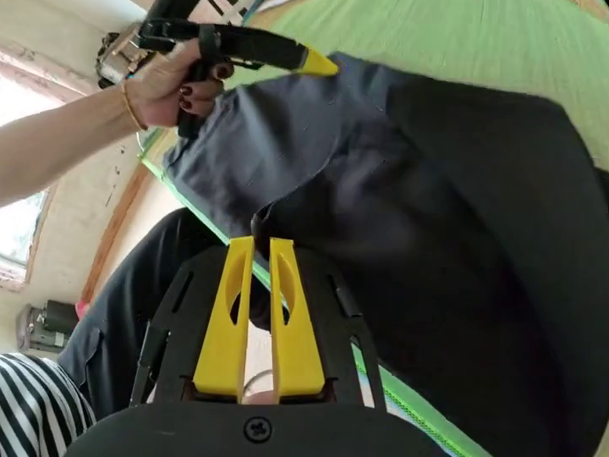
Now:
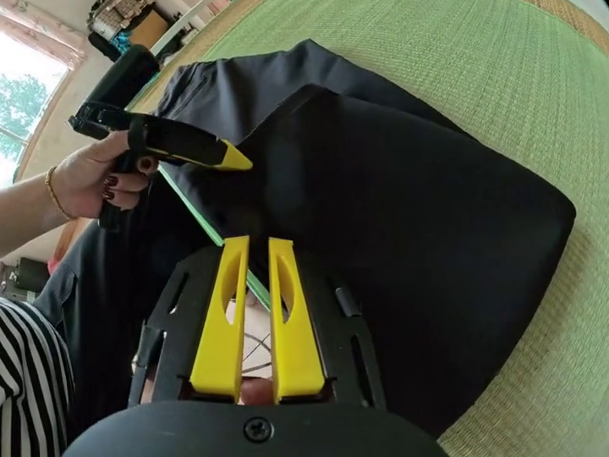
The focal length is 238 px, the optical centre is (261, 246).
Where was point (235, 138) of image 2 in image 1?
[275, 161]
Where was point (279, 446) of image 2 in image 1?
on the gripper
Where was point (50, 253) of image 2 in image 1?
[77, 295]
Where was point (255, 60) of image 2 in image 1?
[279, 81]
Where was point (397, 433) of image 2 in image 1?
on the gripper
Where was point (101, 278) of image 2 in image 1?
[133, 328]
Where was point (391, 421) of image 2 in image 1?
on the gripper
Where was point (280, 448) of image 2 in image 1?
on the gripper
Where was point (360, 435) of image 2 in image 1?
on the gripper
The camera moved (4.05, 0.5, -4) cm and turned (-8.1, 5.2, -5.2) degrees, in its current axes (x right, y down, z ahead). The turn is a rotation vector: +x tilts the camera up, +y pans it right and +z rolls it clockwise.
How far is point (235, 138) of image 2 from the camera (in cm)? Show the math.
Same point in image 1: (275, 161)
Lens distortion: too large to triangulate
Depth by eye ≈ 32.0 cm
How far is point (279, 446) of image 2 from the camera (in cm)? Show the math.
Same point in image 1: it moves with the camera, so can't triangulate
Depth by eye ≈ 4.1 cm
